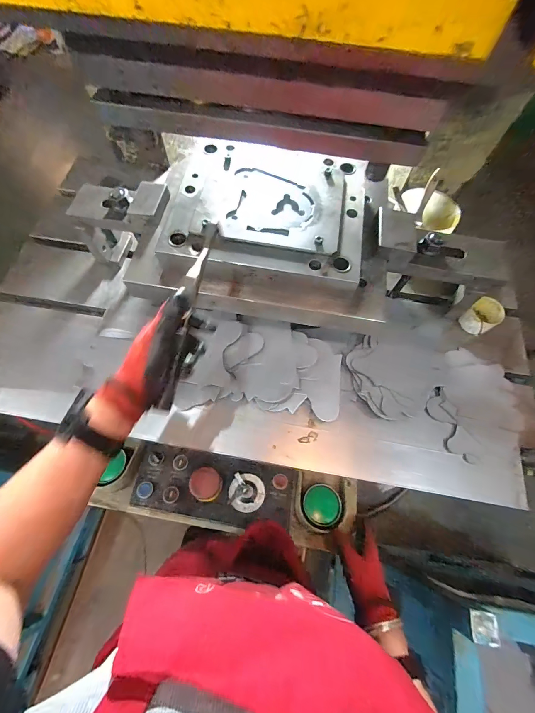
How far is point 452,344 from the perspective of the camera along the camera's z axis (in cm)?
64.1

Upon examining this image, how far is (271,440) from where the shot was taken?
0.556 metres

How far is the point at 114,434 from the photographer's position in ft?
1.080

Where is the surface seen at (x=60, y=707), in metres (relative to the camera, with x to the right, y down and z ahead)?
(-0.110, 0.187, 0.165)

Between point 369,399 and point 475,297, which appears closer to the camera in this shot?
point 369,399

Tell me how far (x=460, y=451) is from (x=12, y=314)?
35.80 inches

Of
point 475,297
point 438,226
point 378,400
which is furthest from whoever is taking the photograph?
point 438,226

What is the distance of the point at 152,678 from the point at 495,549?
1.213 meters

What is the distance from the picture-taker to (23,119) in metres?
1.813

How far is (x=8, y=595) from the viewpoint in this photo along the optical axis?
0.844 feet

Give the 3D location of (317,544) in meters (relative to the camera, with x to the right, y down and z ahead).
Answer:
(0.090, 0.334, 0.549)

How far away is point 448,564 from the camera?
1.073 metres

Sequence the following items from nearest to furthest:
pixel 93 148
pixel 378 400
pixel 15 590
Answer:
pixel 15 590, pixel 378 400, pixel 93 148

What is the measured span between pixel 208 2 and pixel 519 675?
92.8 cm

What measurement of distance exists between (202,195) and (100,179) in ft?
1.634

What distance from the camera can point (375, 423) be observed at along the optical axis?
57.3 cm

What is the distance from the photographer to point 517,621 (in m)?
0.829

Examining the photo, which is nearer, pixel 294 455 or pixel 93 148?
pixel 294 455

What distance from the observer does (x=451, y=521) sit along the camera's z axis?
1.112 meters

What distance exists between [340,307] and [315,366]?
0.115m

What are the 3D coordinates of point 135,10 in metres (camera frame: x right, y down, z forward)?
(-0.067, -0.177, 0.158)

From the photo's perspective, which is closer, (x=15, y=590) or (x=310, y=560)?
(x=15, y=590)

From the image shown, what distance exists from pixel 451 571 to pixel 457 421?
0.830m
